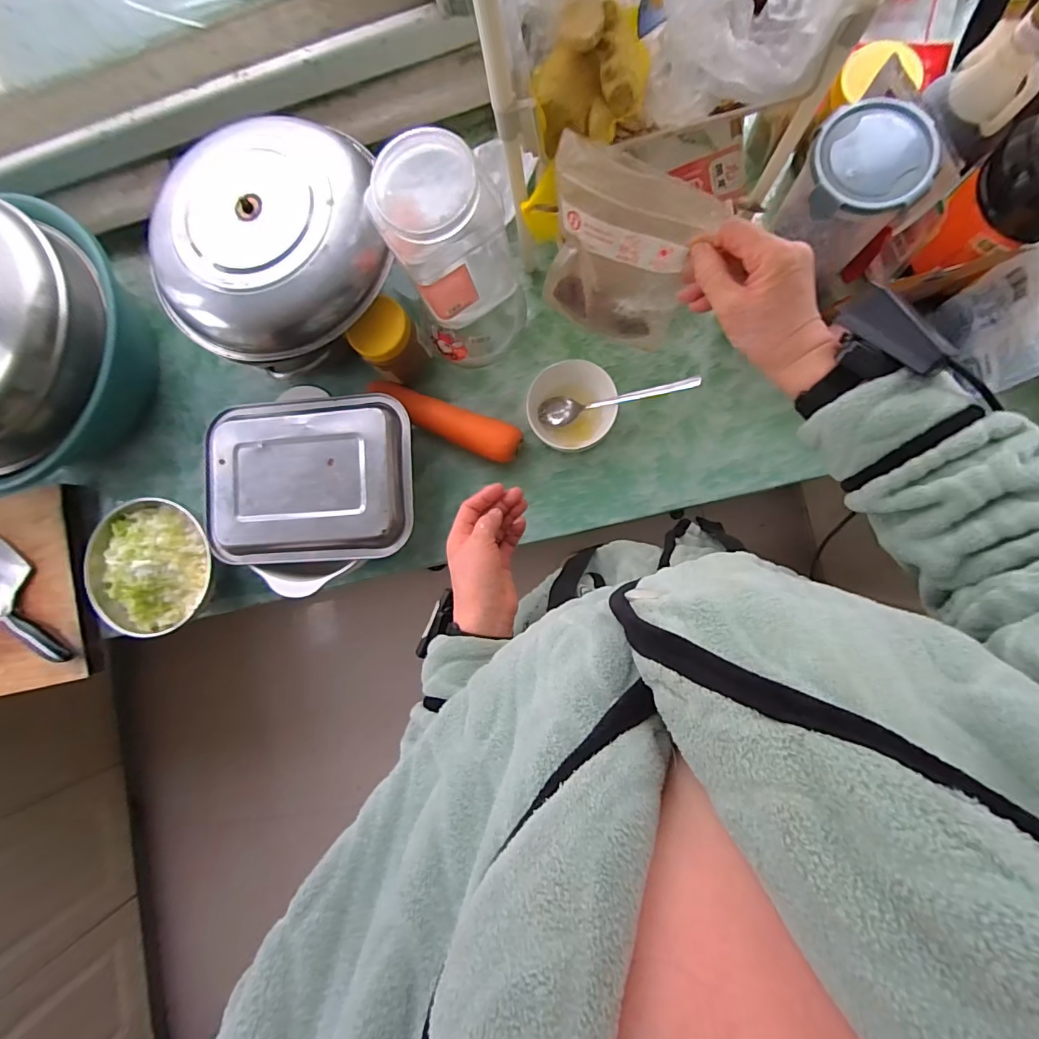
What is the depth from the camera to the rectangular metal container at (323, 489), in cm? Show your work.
Edge pixels: (206, 479), (413, 479)
Real size parallel to the image plane ≈ 24.6 cm
Size in pixels = 413 − 206 = 207 px
Focal length ≈ 490 px
Depth = focal length × real size / size in pixels = 490 × 24.6 / 207 = 58.2 cm
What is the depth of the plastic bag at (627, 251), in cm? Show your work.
Edge pixels: (564, 132), (732, 216)
Real size parallel to the image plane ≈ 16.8 cm
Size in pixels = √((732 − 564)² + (216 − 132)²) = 188 px
Depth = focal length × real size / size in pixels = 490 × 16.8 / 188 = 43.8 cm
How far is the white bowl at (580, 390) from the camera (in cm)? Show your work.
Edge pixels: (524, 407), (618, 407)
Real size parallel to the image plane ≈ 11.7 cm
Size in pixels = 618 − 524 = 94 px
Depth = focal length × real size / size in pixels = 490 × 11.7 / 94 = 61.0 cm
